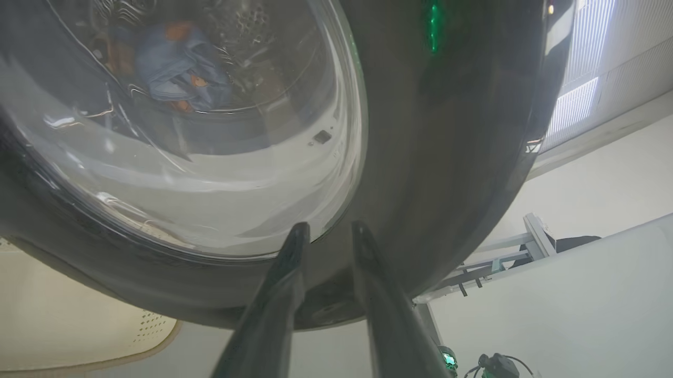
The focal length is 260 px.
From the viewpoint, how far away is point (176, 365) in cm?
47.0

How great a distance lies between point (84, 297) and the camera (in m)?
0.420

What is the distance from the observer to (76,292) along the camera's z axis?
16.38 inches

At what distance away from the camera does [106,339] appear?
1.349 ft

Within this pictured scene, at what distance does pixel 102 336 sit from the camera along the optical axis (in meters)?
0.411
